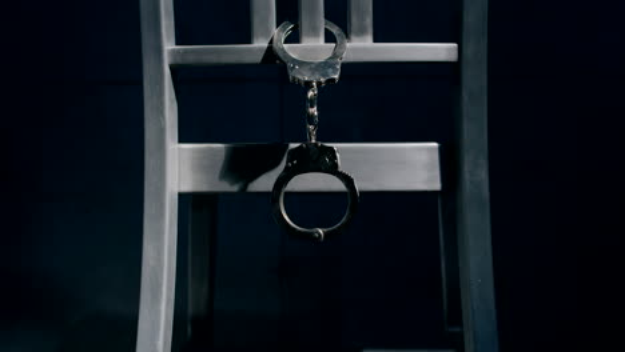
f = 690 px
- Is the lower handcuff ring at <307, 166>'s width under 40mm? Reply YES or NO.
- NO
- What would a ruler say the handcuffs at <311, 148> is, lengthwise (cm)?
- 22.0cm end to end.
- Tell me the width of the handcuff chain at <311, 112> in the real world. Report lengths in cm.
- Something like 1.3cm.
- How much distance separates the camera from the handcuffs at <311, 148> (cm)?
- I'd estimate 71.4cm.
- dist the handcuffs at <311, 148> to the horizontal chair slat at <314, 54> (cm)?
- Straight line: 10.1cm.
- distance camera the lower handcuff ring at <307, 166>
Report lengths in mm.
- I'd estimate 709mm.
